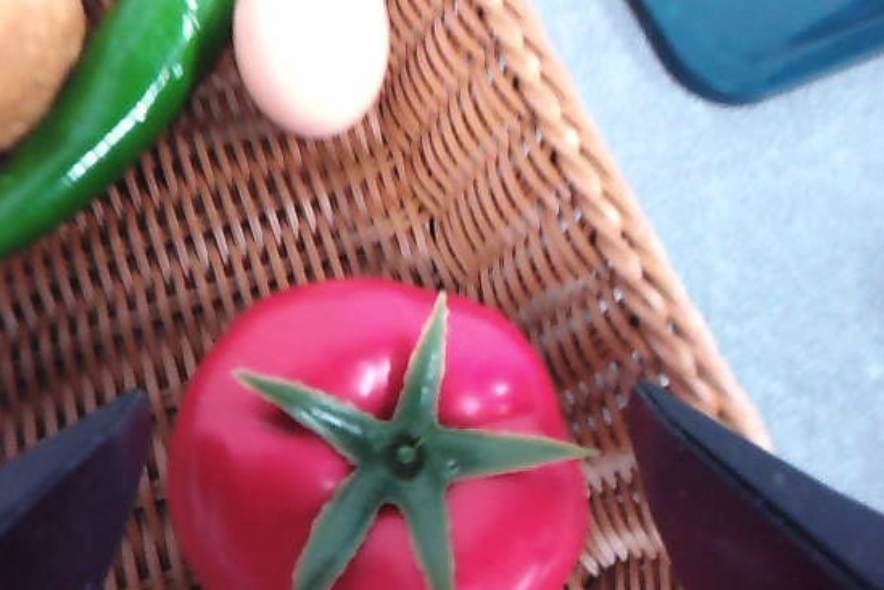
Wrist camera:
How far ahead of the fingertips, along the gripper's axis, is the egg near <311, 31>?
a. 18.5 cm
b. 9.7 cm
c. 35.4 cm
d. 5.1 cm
b
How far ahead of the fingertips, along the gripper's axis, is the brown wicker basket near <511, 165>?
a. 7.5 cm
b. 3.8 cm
a
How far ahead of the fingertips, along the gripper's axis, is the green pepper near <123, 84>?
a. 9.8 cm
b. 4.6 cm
a
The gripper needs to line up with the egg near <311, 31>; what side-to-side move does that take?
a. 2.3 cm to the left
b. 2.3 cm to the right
a
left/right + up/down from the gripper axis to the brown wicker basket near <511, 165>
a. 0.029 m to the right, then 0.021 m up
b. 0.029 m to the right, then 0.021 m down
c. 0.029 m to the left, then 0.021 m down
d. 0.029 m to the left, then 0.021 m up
a
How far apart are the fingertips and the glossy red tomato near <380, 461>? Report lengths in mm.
11 mm
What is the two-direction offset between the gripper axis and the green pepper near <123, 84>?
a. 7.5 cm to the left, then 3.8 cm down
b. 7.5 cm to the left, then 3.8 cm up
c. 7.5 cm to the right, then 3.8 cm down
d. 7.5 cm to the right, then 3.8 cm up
b
